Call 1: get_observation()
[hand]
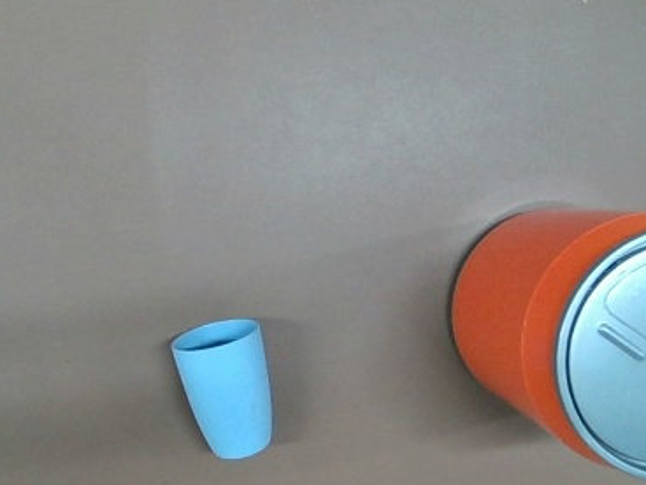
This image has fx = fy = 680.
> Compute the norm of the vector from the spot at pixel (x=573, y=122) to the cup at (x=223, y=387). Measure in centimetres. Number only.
38.8
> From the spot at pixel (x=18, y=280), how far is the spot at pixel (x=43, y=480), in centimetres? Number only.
18.9
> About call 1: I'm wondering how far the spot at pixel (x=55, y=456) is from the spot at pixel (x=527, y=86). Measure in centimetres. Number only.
54.6
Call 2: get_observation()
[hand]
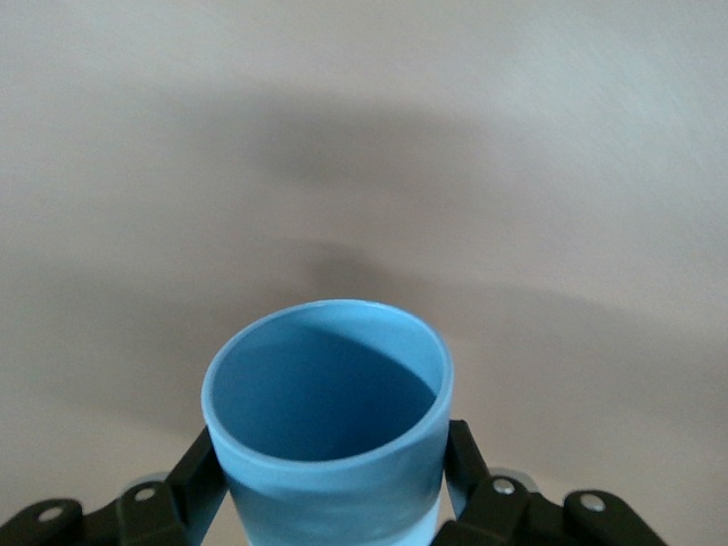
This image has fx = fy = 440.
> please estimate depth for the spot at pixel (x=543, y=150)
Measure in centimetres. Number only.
22.4
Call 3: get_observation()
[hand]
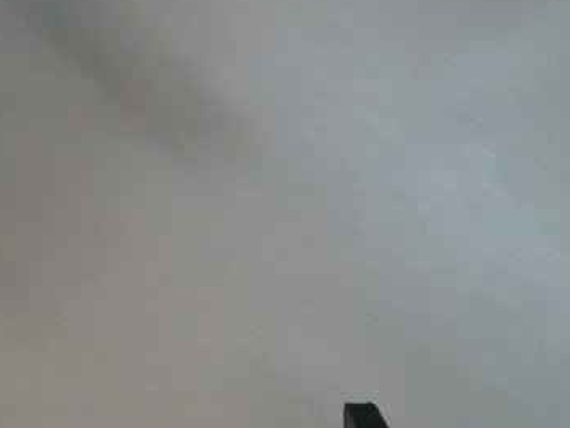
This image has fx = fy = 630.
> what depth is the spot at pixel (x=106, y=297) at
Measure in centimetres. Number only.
37.9
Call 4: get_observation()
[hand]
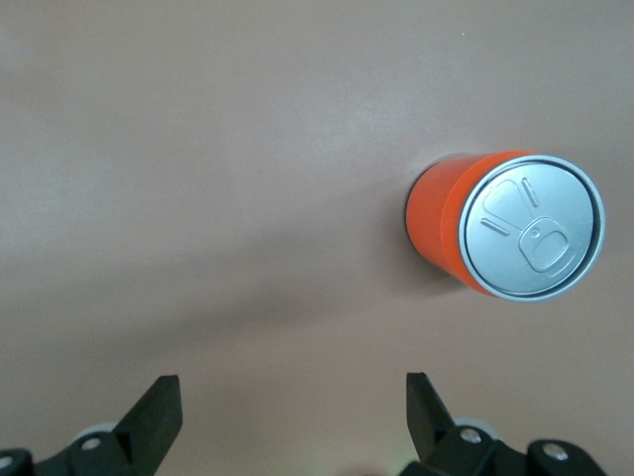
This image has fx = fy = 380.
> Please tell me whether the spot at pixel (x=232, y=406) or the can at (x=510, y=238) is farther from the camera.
spot at pixel (x=232, y=406)
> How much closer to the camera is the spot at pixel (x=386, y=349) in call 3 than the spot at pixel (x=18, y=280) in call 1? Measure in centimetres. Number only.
19.1
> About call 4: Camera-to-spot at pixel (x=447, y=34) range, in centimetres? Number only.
57.9
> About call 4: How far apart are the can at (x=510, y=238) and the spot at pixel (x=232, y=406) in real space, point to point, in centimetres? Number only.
52.9
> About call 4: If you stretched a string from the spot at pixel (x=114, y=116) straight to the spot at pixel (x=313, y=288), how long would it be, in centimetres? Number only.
41.1
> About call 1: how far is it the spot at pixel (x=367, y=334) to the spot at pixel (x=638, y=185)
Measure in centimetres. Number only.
28.0
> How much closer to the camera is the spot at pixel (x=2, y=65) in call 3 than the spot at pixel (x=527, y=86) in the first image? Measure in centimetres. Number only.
29.4
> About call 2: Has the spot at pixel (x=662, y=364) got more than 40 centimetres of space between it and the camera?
no
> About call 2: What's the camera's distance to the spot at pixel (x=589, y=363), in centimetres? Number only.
25.5
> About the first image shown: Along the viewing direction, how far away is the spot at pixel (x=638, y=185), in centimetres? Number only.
64.2
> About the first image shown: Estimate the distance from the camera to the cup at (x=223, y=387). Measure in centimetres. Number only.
55.2
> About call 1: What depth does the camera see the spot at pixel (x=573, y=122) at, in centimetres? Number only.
63.2
